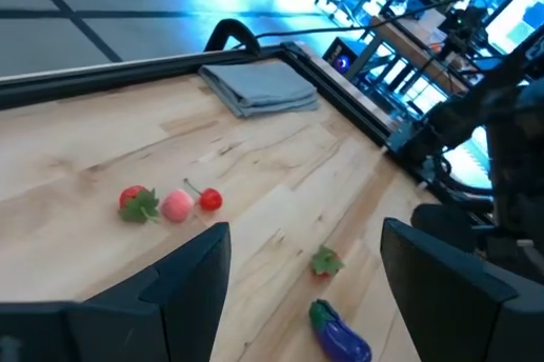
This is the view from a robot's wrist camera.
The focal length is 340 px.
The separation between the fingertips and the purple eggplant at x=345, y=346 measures 0.262 meters.
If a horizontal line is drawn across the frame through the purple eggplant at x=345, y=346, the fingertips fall above it.
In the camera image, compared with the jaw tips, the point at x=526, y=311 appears lower.
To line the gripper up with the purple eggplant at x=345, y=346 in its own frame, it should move 0.058 meters to the right and 0.206 meters down.
